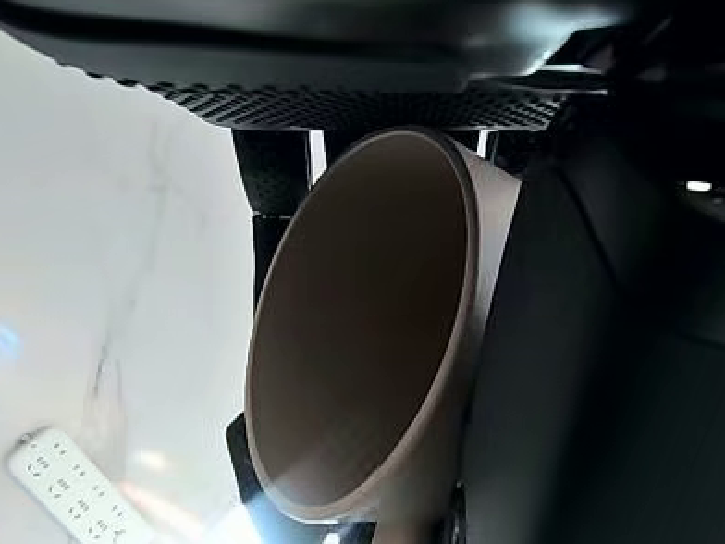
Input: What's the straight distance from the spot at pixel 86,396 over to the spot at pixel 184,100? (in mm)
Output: roughly 754 mm
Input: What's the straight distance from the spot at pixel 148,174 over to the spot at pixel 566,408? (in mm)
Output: roughly 852 mm
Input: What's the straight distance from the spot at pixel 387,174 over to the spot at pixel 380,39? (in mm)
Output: roughly 61 mm
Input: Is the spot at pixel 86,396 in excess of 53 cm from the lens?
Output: yes
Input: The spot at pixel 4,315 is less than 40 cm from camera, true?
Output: no
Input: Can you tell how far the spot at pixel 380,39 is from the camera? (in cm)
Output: Roughly 5.9 cm from the viewpoint.
